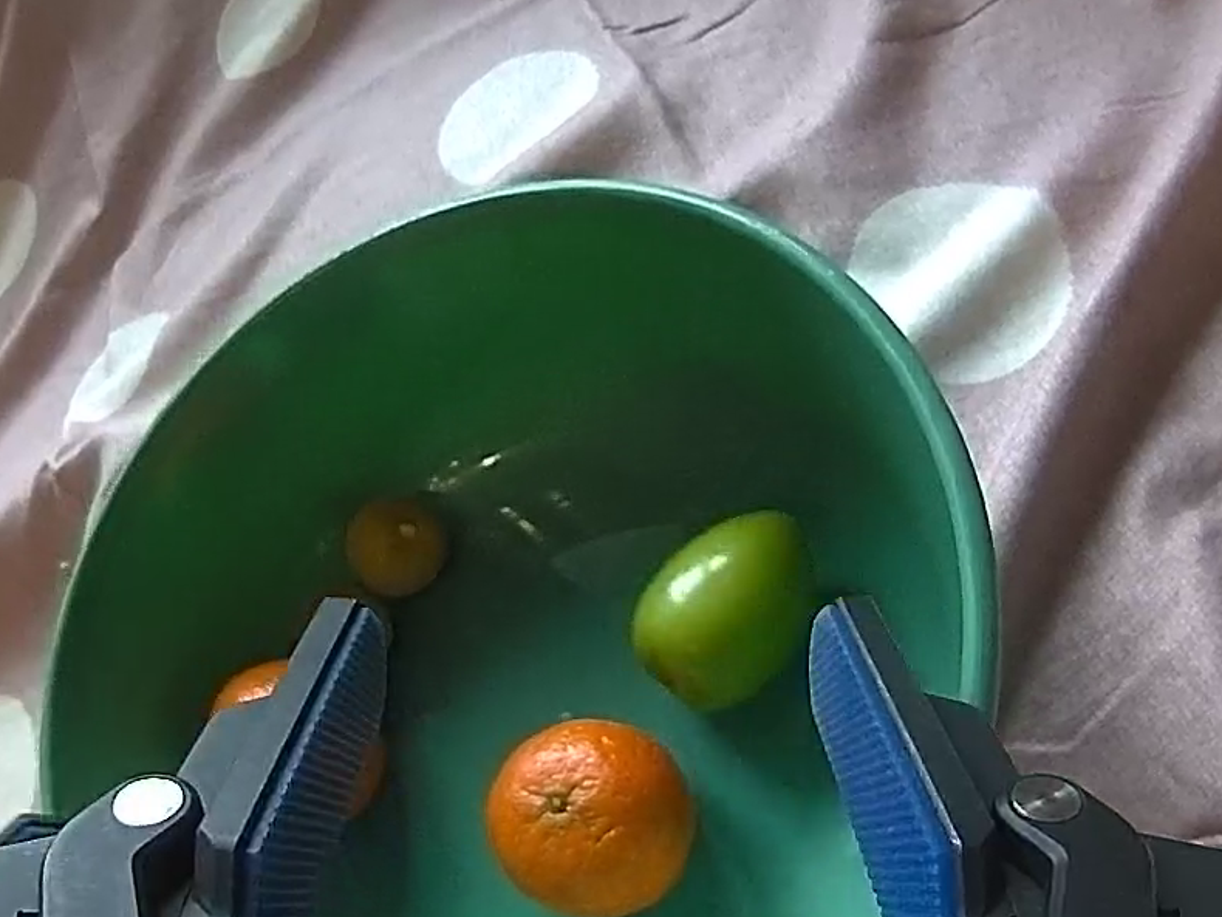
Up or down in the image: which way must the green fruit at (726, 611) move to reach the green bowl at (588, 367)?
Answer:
Up
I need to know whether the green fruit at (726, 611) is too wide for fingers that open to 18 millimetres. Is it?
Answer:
Yes
